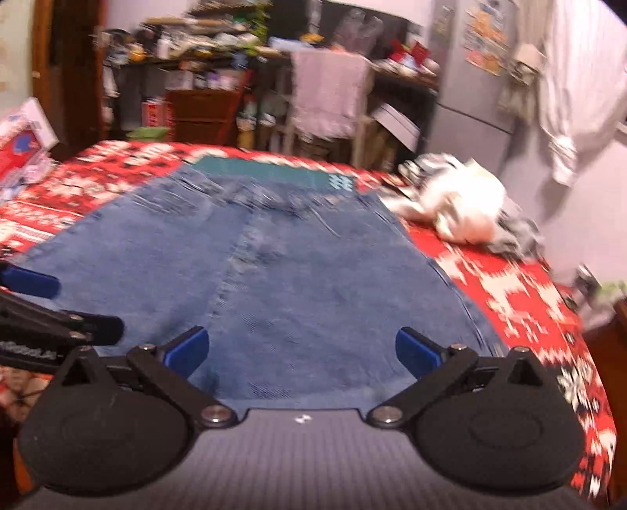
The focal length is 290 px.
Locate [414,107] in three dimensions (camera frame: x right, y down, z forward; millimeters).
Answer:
(651, -870, 1431)

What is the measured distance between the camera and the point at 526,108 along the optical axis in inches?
39.82

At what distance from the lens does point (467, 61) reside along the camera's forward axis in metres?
1.07

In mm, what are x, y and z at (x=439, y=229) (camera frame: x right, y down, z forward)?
(195, -41, 380)

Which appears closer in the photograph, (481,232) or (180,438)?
(180,438)

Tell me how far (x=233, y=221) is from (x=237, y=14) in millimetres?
1960

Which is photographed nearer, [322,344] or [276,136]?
[322,344]

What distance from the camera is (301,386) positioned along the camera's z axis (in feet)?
0.62

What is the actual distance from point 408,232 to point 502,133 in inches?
59.31

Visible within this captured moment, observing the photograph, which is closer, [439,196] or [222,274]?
[222,274]

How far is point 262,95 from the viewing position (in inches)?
55.87

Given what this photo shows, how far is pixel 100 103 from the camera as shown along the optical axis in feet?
4.74

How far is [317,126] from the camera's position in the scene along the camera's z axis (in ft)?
3.71

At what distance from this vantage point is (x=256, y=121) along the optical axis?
150.4 cm

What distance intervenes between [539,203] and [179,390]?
1.68 metres

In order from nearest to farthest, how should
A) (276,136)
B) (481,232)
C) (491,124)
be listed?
(481,232) → (491,124) → (276,136)

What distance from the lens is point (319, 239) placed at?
1.061 ft

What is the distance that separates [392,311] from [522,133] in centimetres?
172.0

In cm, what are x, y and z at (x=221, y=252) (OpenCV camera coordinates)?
(-8.1, -0.5, 28.4)

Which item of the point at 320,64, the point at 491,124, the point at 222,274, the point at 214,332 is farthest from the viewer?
the point at 491,124

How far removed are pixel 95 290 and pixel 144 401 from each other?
0.762ft

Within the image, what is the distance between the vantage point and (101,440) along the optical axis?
1.50 inches

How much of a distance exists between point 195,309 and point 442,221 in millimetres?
342
